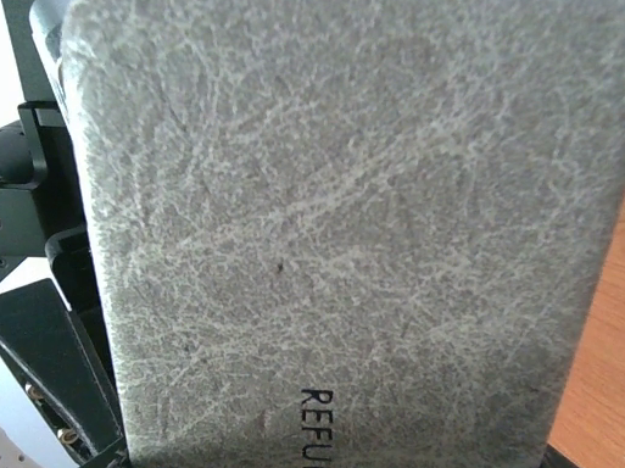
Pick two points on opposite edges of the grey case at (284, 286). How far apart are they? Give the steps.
Physical span ≈ 6.3 cm
Endpoints: (100, 286), (593, 286)
Span in pixels = 593 - 100 = 493 px
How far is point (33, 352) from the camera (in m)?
0.124
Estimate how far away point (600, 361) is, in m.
0.353
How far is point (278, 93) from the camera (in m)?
0.051
